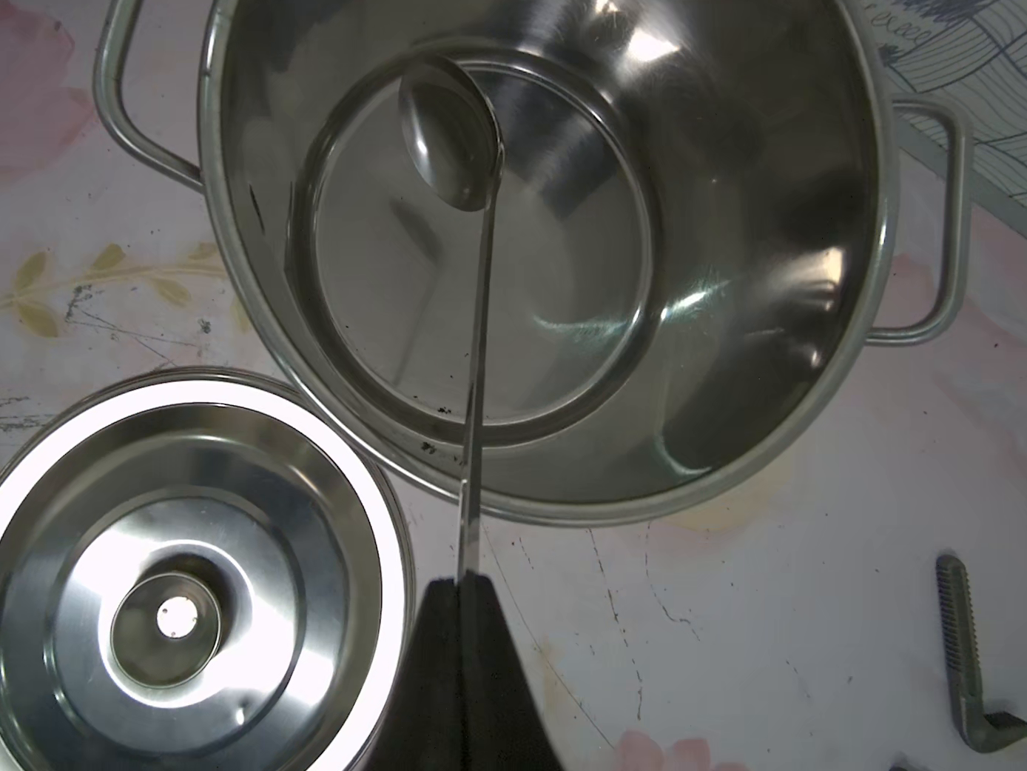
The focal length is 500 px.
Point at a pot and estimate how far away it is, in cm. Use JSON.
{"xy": [650, 22], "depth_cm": 28.1}
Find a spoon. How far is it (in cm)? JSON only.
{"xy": [448, 118], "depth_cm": 23.4}
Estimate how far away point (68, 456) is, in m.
0.296
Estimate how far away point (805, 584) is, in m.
0.357
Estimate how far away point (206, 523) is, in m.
0.294
